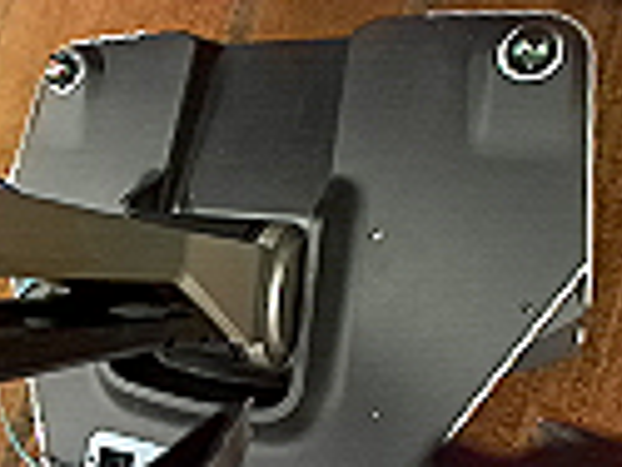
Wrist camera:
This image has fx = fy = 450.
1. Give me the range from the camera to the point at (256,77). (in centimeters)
Looks like 54.1 centimeters.
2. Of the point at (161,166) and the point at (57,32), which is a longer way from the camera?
the point at (57,32)
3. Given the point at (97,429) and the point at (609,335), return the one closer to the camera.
It's the point at (97,429).
